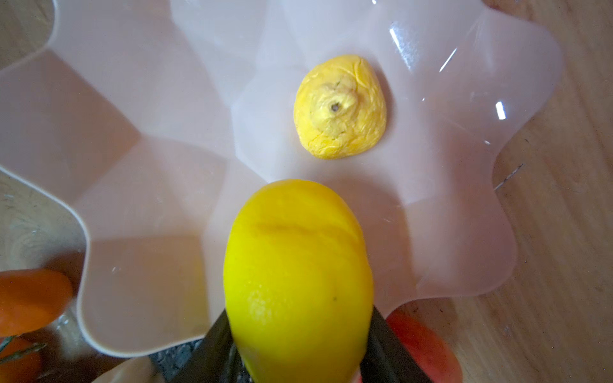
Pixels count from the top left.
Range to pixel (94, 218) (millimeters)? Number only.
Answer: 108
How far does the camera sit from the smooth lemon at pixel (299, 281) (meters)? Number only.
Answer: 0.072
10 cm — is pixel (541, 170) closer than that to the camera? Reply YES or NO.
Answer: NO
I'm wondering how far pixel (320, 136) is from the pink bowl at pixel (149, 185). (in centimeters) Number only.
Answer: 10.6
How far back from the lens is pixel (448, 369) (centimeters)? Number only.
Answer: 12.6
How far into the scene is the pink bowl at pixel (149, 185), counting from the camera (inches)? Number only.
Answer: 5.1
